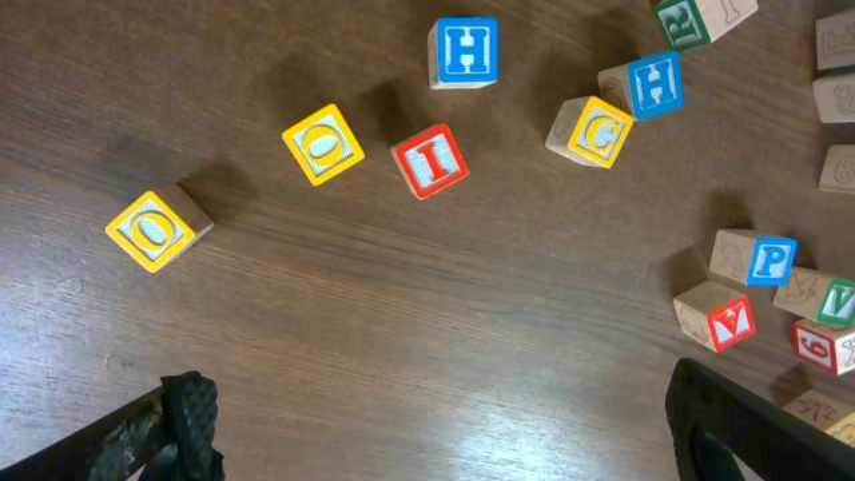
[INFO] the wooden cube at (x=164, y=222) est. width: 1.5 inches.
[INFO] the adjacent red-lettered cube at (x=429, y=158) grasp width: 1.2 inches.
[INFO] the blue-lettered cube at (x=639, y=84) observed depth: 9.1 inches.
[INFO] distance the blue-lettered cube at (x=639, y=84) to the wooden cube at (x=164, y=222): 10.0 inches.
